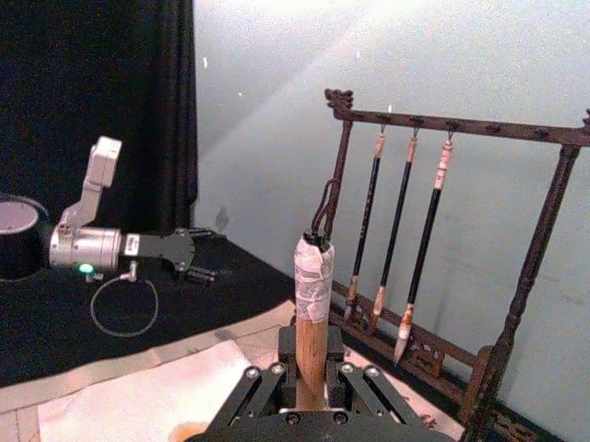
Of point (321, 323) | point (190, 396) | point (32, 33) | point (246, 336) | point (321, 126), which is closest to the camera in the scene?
point (321, 323)

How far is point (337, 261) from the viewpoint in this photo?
684mm

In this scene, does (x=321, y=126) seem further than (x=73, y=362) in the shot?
Yes

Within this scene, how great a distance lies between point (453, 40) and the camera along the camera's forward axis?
489mm

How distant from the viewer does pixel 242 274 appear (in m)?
0.773

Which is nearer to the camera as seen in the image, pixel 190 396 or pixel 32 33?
pixel 190 396

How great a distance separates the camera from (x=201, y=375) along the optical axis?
0.454 meters

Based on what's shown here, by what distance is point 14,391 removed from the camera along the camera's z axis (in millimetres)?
399

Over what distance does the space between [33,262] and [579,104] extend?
25.75 inches

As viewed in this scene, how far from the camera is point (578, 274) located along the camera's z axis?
40.7 cm

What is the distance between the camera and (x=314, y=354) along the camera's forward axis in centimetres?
13.9

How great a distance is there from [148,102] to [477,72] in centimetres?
85.7

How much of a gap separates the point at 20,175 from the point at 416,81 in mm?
920

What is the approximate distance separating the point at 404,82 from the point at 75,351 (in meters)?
0.602

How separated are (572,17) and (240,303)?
0.604m

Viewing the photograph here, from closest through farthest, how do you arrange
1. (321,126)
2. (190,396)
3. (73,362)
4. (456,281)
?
(190,396), (73,362), (456,281), (321,126)

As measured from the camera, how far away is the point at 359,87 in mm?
614

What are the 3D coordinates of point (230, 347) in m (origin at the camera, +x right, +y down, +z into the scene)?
(-0.086, 0.176, 0.504)

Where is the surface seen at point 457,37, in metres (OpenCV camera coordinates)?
(0.222, -0.248, 0.484)

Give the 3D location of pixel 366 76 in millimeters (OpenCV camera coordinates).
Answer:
(122, -240, 600)

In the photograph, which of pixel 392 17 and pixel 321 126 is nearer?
pixel 392 17

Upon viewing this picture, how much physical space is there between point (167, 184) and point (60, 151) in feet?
0.903

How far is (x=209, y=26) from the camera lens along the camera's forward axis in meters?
0.960
